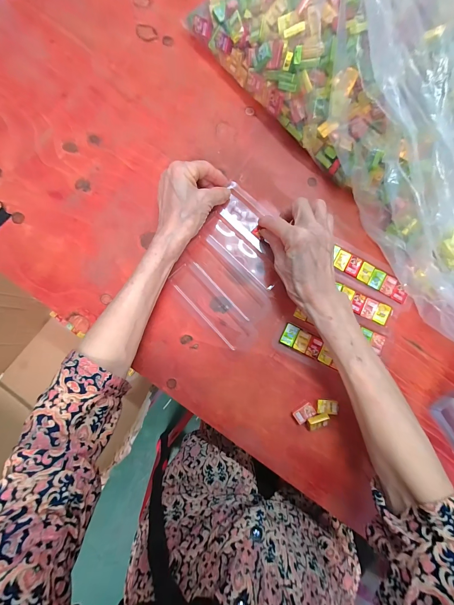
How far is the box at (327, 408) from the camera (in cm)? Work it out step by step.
Edge pixels: (316, 407), (338, 407)
Actual size ≈ 2.7 cm
Apparent size = 338 - 316 = 22 px
Focal length ≈ 250 px
Depth = focal length × actual size / apparent size = 250 × 2.7 / 22 = 30.7 cm
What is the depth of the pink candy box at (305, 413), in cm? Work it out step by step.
Edge pixels: (294, 420), (313, 406)
Actual size ≈ 2.8 cm
Apparent size = √((313 - 294)² + (420 - 406)²) = 24 px
Depth = focal length × actual size / apparent size = 250 × 2.8 / 24 = 29.2 cm
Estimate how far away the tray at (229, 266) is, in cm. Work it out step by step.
Edge pixels: (259, 210), (191, 308)
Actual size ≈ 15.7 cm
Apparent size = √((259 - 191)² + (308 - 210)²) = 119 px
Depth = focal length × actual size / apparent size = 250 × 15.7 / 119 = 33.0 cm
